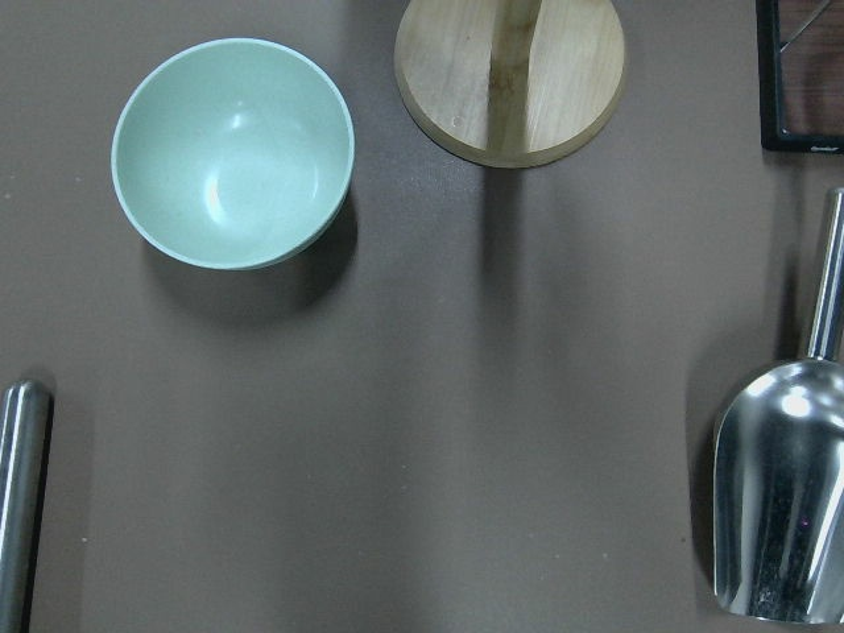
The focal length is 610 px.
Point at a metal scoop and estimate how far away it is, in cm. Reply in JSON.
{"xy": [781, 435], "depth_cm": 32.3}
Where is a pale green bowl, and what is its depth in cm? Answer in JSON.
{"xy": [232, 148], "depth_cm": 38.3}
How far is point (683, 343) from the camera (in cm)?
36.5
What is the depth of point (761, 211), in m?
0.38
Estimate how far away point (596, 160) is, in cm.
38.6
